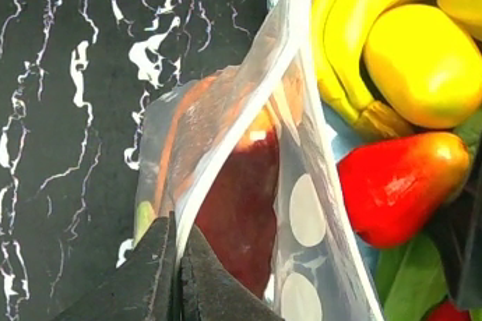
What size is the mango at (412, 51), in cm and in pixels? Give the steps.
Real size ≈ 8.0 cm
Edges: (379, 18), (473, 112)
Size in the image = √((473 − 379)² + (112 − 18)²) = 133 px
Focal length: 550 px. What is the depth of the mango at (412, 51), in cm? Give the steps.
Distance = focal length × real size / size in the image = 550 × 8.0 / 133 = 33.1 cm
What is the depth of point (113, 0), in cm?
42.9
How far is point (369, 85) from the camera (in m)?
0.352
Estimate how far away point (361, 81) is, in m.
0.344
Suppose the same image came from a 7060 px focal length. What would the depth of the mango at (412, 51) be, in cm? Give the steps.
Distance = focal length × real size / size in the image = 7060 × 8.0 / 133 = 424.7 cm
